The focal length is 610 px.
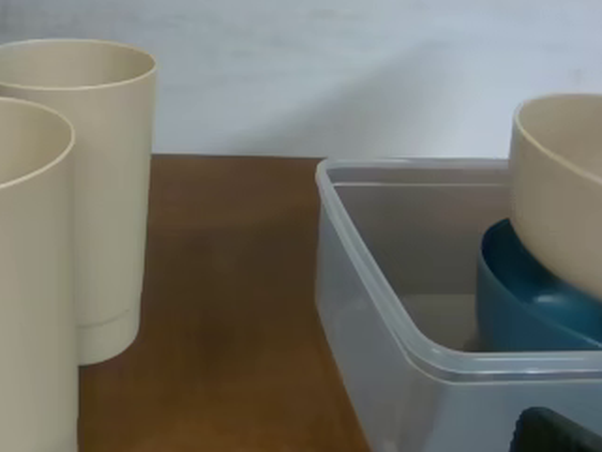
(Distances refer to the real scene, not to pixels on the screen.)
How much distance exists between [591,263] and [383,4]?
376 mm

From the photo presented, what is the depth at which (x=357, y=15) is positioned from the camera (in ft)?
1.933

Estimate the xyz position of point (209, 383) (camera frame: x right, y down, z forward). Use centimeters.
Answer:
(-5.3, 8.9, 34.1)

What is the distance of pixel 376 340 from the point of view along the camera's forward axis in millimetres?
284

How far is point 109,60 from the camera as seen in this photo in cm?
31.9

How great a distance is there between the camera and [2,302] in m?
0.187

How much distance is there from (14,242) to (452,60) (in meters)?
0.537

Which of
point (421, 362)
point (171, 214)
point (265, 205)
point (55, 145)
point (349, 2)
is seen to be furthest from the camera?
point (349, 2)

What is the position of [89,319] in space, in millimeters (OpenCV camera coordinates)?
(-116, 51, 321)

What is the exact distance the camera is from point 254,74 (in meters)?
0.598

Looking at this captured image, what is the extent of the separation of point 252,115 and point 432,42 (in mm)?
190

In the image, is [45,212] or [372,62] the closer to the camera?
[45,212]

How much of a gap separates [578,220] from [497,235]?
99 mm

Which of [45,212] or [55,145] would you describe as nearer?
[45,212]

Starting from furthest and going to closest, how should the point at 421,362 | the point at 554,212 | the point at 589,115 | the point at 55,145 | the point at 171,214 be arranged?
the point at 171,214 → the point at 589,115 → the point at 554,212 → the point at 421,362 → the point at 55,145

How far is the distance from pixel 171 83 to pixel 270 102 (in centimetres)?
10.1

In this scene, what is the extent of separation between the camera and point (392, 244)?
0.421 m

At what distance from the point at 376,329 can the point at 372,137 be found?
1.326 feet

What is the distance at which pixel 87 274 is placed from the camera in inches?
12.00

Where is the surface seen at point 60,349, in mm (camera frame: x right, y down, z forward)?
(-92, 47, 223)

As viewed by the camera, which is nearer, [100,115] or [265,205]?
[100,115]

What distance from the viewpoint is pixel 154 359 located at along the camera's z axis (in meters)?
0.351

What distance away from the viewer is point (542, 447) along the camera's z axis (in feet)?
0.302
